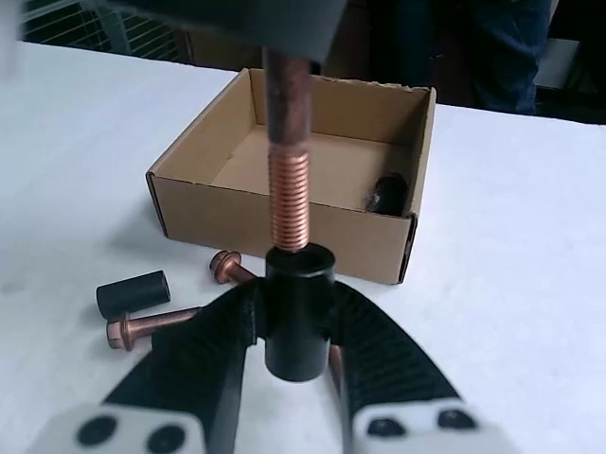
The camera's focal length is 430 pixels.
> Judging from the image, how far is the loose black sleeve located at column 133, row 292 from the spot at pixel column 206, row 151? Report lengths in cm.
11.7 centimeters
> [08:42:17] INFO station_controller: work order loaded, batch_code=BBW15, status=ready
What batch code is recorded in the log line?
BBW15
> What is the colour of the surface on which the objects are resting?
The objects are resting on a white surface.
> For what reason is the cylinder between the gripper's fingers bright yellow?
The cylinder between the gripper's fingers is not yellow; it is black.
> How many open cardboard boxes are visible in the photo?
There is one open cardboard box visible.
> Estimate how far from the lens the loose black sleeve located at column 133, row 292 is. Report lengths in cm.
22.7 centimeters
